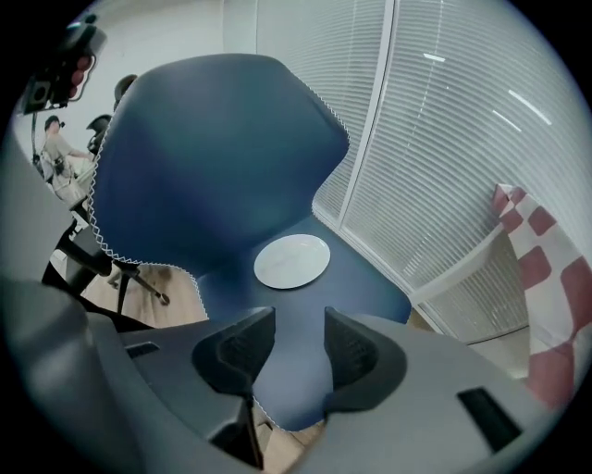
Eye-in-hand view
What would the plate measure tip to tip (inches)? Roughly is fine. 7
